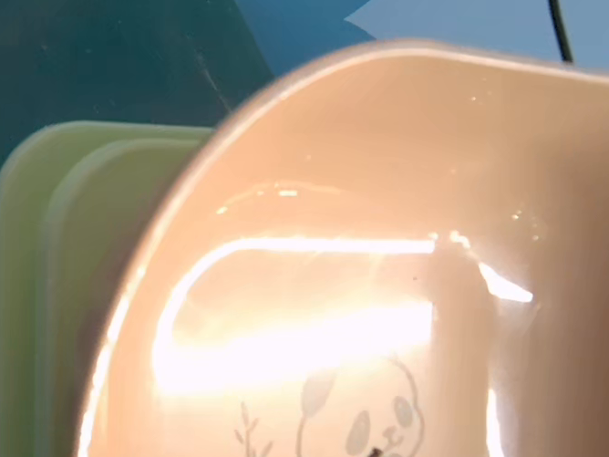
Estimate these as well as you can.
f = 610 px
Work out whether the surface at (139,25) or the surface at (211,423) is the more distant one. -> The surface at (139,25).
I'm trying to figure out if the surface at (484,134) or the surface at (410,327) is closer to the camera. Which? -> The surface at (484,134).
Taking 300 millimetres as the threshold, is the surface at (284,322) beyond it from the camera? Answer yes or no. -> No.
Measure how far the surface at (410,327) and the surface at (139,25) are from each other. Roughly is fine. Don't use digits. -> Three hundred seventy-one millimetres.
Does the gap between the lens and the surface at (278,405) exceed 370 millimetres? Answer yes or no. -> No.
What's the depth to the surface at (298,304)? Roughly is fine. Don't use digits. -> One hundred fifty-three millimetres.
